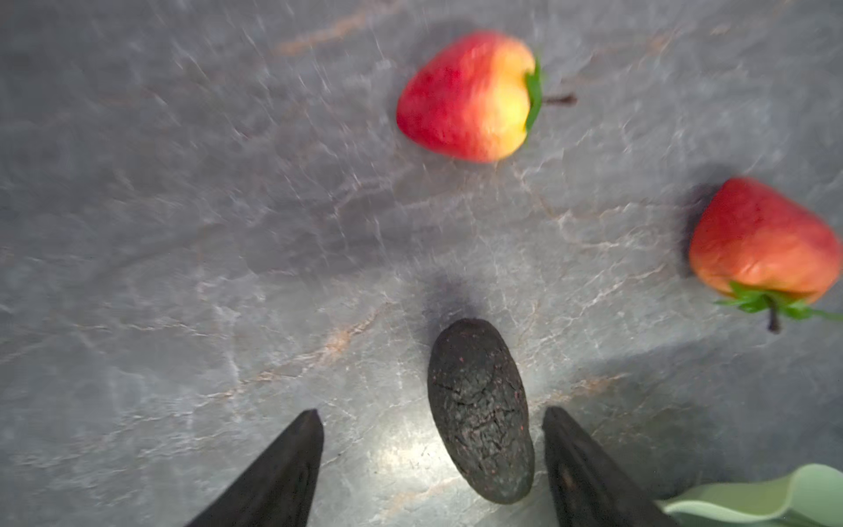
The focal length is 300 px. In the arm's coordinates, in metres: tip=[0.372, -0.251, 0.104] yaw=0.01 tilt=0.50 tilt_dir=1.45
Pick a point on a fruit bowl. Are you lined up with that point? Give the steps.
Fruit bowl: at (775, 497)
Going straight down, the gripper lands at: (411, 353)
Offset right in the picture ≈ 0.162 m
Offset up in the picture ≈ -0.050 m
Picture right, in the arm's axes = (cos(yaw), sin(yaw)) = (cos(0.01), sin(0.01)) = (1.000, 0.010)
Picture up, in the arm's axes = (-sin(yaw), cos(yaw)) = (-0.010, 1.000)
Move = offset right * picture right + offset up * picture up = 0.162 * (1.000, 0.010) + (-0.050) * (-0.010, 1.000) = (0.163, -0.048) m
Target = tip + move = (0.372, -0.251) + (0.163, -0.048) = (0.535, -0.299) m
Length of the move = sqrt(0.163^2 + (-0.048)^2) = 0.170 m
Lined up (within 0.02 m)? 0.170 >= 0.02, so no
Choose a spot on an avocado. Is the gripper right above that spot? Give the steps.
Avocado: at (479, 410)
Going straight down, the gripper lands at: (411, 353)
Offset right in the picture ≈ 0.029 m
Offset up in the picture ≈ -0.013 m
Picture right, in the arm's axes = (cos(yaw), sin(yaw)) = (cos(0.01), sin(0.01)) = (1.000, 0.010)
Picture up, in the arm's axes = (-sin(yaw), cos(yaw)) = (-0.010, 1.000)
Move = offset right * picture right + offset up * picture up = 0.029 * (1.000, 0.010) + (-0.013) * (-0.010, 1.000) = (0.029, -0.013) m
Target = tip + move = (0.372, -0.251) + (0.029, -0.013) = (0.401, -0.264) m
Length of the move = sqrt(0.029^2 + (-0.013)^2) = 0.032 m
Lined up (within 0.02 m)? 0.032 >= 0.02, so no
